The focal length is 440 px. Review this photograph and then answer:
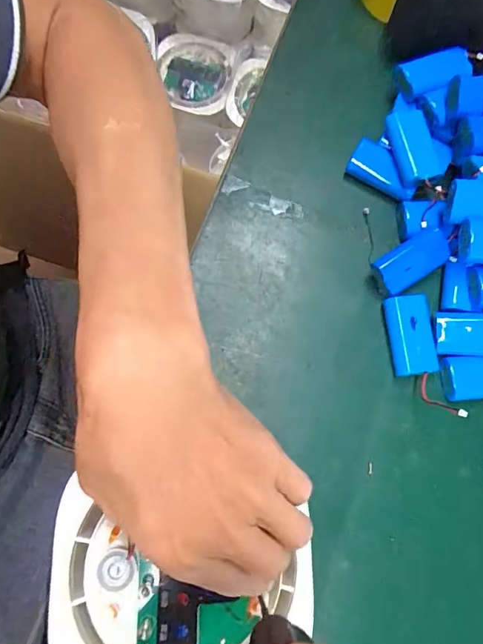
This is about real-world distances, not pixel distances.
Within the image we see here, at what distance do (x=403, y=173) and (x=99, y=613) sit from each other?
39.3 cm

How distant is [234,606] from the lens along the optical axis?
242mm

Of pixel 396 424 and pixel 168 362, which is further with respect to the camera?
pixel 396 424

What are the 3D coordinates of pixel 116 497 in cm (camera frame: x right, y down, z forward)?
(-5.2, 7.4, 18.8)

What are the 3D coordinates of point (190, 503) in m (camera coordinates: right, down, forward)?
(-0.021, 0.075, 0.183)

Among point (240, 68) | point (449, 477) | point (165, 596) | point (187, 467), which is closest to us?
point (187, 467)

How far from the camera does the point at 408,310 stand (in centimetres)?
36.7

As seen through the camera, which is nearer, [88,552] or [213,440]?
[213,440]

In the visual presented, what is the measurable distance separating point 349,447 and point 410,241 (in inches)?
7.22

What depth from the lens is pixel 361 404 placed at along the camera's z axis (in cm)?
36.6

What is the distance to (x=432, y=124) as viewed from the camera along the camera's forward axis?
0.409 m

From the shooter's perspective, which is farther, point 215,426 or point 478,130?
point 478,130

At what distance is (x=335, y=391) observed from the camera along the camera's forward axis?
36.8 cm

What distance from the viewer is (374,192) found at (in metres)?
0.410

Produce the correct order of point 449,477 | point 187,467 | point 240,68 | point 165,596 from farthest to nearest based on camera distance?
point 240,68 → point 449,477 → point 165,596 → point 187,467

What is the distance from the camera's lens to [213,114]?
2.144 ft

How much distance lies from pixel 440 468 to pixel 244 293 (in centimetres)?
21.7

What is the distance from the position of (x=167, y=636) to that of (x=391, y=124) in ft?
1.377

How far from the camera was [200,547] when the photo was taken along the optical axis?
7.46 inches

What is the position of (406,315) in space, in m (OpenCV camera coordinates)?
(0.139, -0.006, 0.367)

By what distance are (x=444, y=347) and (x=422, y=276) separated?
0.208 feet

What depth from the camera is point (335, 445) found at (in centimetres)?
36.4

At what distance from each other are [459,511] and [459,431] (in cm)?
6.3
